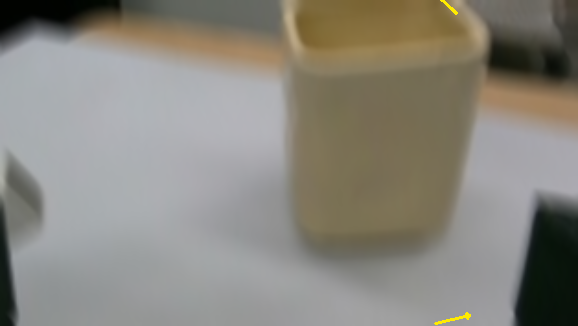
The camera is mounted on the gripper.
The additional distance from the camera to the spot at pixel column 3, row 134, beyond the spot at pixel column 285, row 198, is 0.07 m.
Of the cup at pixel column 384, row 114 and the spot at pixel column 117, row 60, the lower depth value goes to the cup at pixel column 384, row 114.
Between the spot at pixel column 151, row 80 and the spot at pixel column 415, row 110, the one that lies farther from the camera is the spot at pixel column 151, row 80.
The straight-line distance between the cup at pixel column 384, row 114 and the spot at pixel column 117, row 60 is 0.34 m.
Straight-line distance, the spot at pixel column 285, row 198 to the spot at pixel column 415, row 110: 0.11 m.
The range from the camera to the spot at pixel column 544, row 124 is 0.38 m.
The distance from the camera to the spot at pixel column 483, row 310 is 0.25 m.
